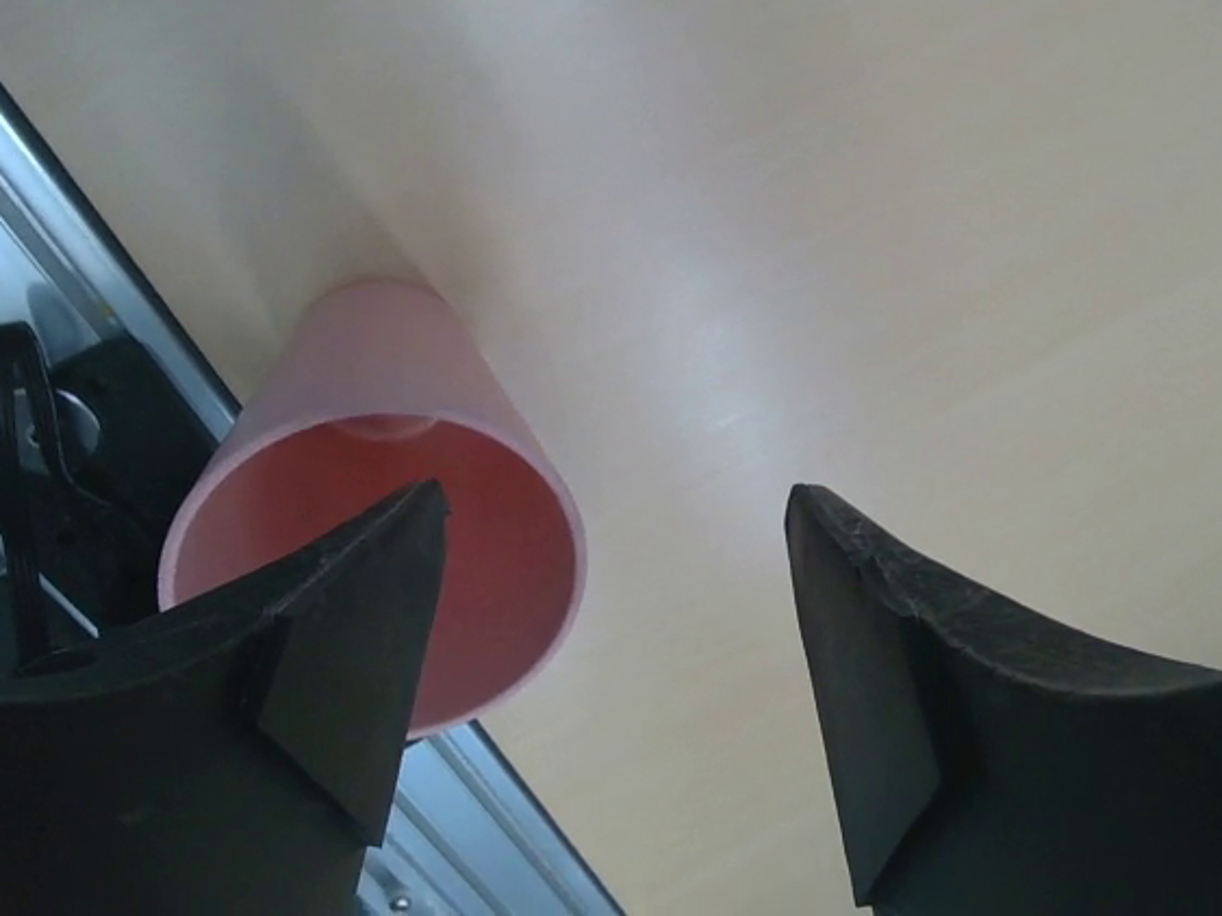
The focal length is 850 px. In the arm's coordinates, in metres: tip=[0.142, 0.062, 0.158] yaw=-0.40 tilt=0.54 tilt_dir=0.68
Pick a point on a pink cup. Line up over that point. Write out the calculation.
Pink cup: at (378, 400)
Going straight down, the gripper lands at: (506, 275)
Gap right in the picture ~ -0.039 m
Gap up in the picture ~ 0.010 m, ignoring height (the point only appears below the landing spot because of the viewpoint)
Picture right, in the arm's axes = (cos(yaw), sin(yaw)) = (cos(-0.40), sin(-0.40)) = (0.921, -0.389)
Picture up, in the arm's axes = (-sin(yaw), cos(yaw)) = (0.389, 0.921)
Move = gap right * picture right + gap up * picture up = -0.039 * (0.921, -0.389) + 0.010 * (0.389, 0.921) = (-0.032, 0.024) m
Goal = tip + move = (0.142, 0.062) + (-0.032, 0.024) = (0.110, 0.086) m
Length of the move = sqrt((-0.032)**2 + 0.024**2) = 0.040 m
Lined up to begin with (within 0.02 m)? 0.040 >= 0.02, so no
